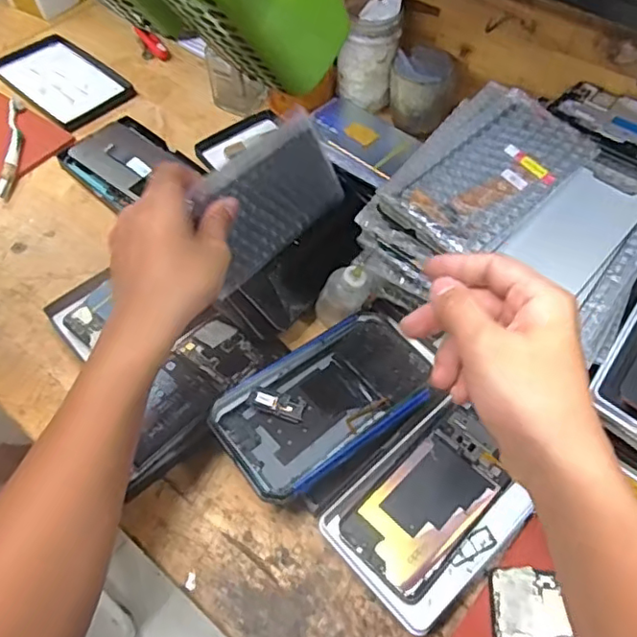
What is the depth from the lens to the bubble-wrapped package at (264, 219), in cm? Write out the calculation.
Edge pixels: (308, 117), (221, 298)
Real size across the view ≈ 16.8 cm
Size in pixels = √((308 − 221)² + (298 − 117)²) = 201 px
Focal length ≈ 580 px
Distance from the camera = focal length × real size ÷ size in pixels = 580 × 16.8 ÷ 201 = 48.5 cm
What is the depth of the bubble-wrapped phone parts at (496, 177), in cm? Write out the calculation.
Edge pixels: (419, 241), (549, 112)
Real size across the view ≈ 14.4 cm
Size in pixels = √((549 − 419)² + (241 − 112)²) = 183 px
Distance from the camera = focal length × real size ÷ size in pixels = 580 × 14.4 ÷ 183 = 45.6 cm
